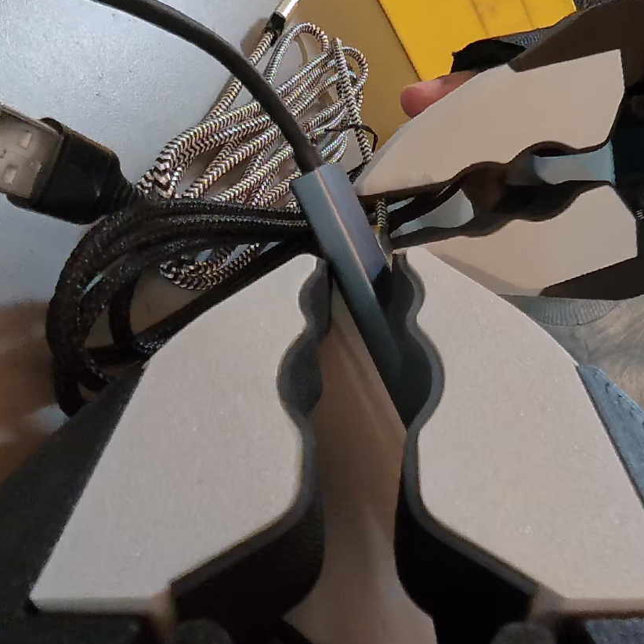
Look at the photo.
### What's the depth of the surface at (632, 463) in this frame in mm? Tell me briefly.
75 millimetres or so.

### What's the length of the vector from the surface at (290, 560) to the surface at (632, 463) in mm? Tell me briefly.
It's about 43 millimetres.

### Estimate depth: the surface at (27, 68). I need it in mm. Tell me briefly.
That's 142 millimetres.

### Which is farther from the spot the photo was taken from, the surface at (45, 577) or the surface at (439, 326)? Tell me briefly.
The surface at (439, 326) is more distant.

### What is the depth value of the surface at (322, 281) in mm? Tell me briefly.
Its depth is about 120 millimetres.

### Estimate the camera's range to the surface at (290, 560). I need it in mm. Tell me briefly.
That's 72 millimetres.

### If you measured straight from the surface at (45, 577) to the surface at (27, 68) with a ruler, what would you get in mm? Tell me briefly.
Straight line: 116 millimetres.

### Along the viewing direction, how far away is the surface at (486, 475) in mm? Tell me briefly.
Looks like 75 millimetres.

